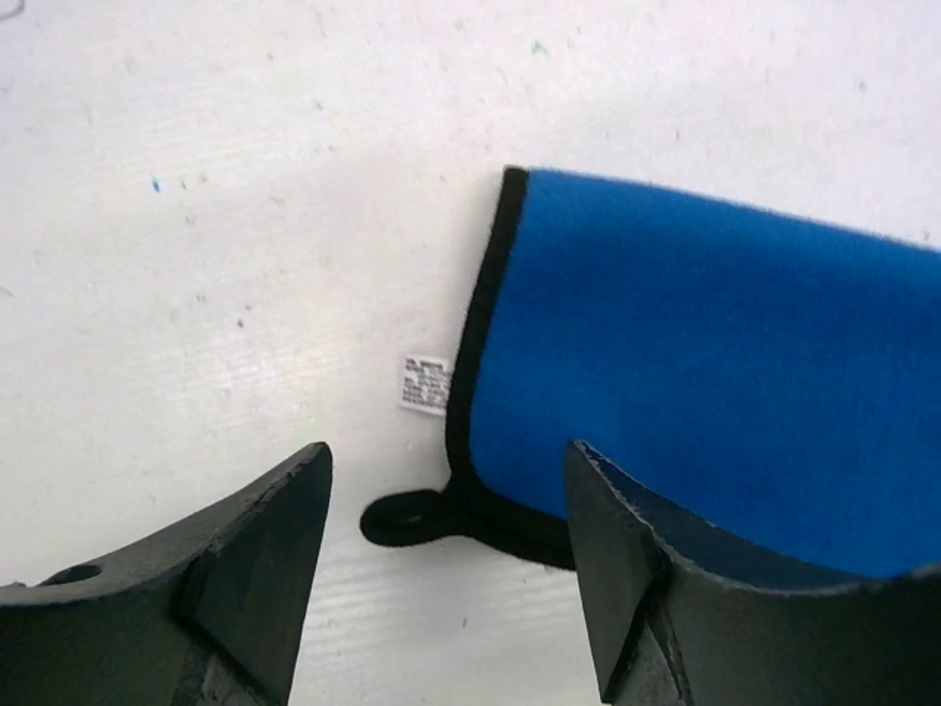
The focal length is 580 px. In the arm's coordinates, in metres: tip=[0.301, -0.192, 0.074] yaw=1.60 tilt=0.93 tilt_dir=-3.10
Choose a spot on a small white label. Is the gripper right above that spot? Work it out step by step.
Small white label: at (427, 375)
Going straight down, the gripper lands at: (455, 440)
Error right in the image ≈ -0.011 m
Error up in the image ≈ 0.023 m
Image right, in the arm's axes = (cos(yaw), sin(yaw)) = (cos(1.60), sin(1.60)) = (-0.029, 1.000)
Image up, in the arm's axes = (-sin(yaw), cos(yaw)) = (-1.000, -0.029)
Move = error right × image right + error up × image up = -0.011 × (-0.029, 1.000) + 0.023 × (-1.000, -0.029) = (-0.023, -0.012) m
New position = tip + move = (0.301, -0.192) + (-0.023, -0.012) = (0.278, -0.204) m
Distance to move = √((-0.023)² + (-0.012)²) = 0.026 m
Lined up (within 0.02 m)? 0.026 ≥ 0.02, so no
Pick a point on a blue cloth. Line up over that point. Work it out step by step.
Blue cloth: at (746, 353)
Going straight down, the gripper lands at: (455, 440)
Error right in the image ≈ 0.102 m
Error up in the image ≈ 0.031 m
Image right, in the arm's axes = (cos(yaw), sin(yaw)) = (cos(1.60), sin(1.60)) = (-0.029, 1.000)
Image up, in the arm's axes = (-sin(yaw), cos(yaw)) = (-1.000, -0.029)
Move = error right × image right + error up × image up = 0.102 × (-0.029, 1.000) + 0.031 × (-1.000, -0.029) = (-0.034, 0.101) m
New position = tip + move = (0.301, -0.192) + (-0.034, 0.101) = (0.267, -0.091) m
Distance to move = √((-0.034)² + 0.101²) = 0.107 m
Lined up to begin with (within 0.02 m)? 0.107 ≥ 0.02, so no
